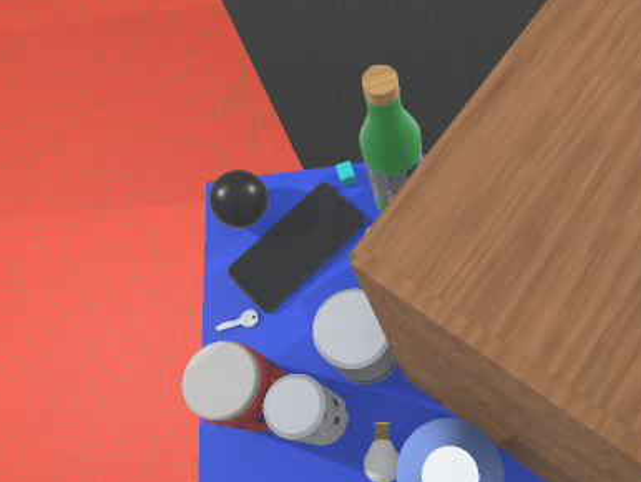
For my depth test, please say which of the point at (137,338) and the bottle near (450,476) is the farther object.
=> The point at (137,338)
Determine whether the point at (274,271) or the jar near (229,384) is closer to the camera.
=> The jar near (229,384)
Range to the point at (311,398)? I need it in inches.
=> 20.2 inches
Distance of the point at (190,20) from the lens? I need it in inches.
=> 74.8 inches
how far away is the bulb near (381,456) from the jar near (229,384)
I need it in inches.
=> 6.4 inches
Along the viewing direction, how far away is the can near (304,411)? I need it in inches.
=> 20.1 inches
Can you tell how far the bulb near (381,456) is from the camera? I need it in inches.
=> 22.8 inches
